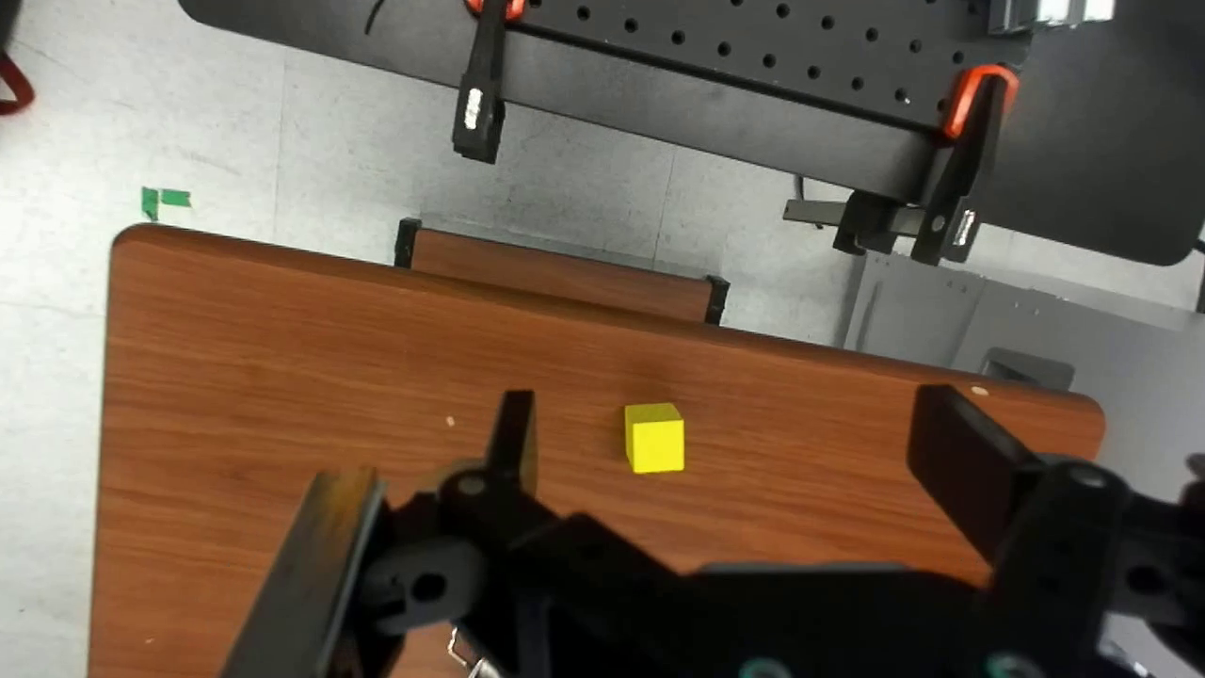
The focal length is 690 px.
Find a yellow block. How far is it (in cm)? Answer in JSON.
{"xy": [654, 427], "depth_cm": 39.9}
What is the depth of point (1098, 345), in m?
0.662
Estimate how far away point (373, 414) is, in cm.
39.8
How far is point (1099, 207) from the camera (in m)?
0.420
